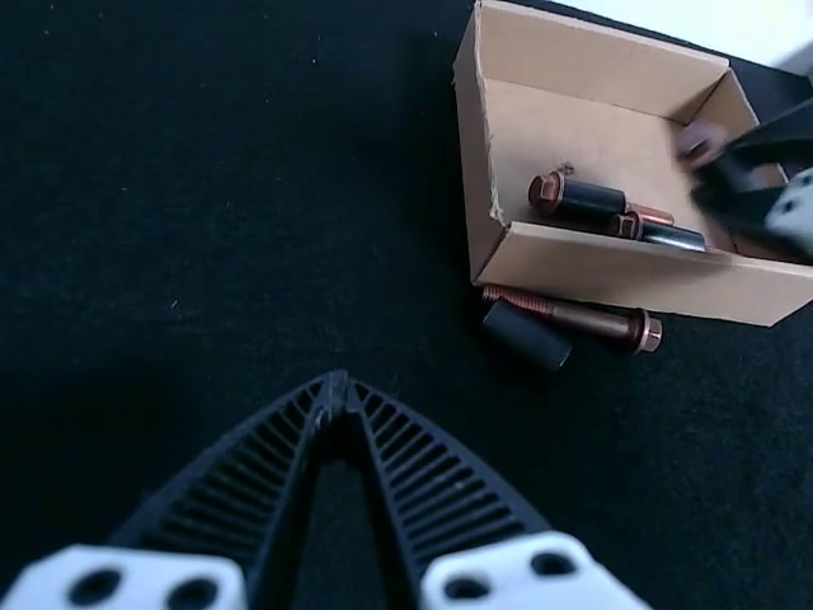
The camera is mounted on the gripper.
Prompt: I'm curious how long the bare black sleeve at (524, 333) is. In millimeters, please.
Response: around 34 millimeters

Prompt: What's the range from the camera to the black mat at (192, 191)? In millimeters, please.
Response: Close to 230 millimeters.

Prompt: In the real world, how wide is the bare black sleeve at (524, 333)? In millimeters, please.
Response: 13 millimeters wide.

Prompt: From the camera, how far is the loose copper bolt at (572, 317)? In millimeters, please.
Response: Somewhere near 228 millimeters.

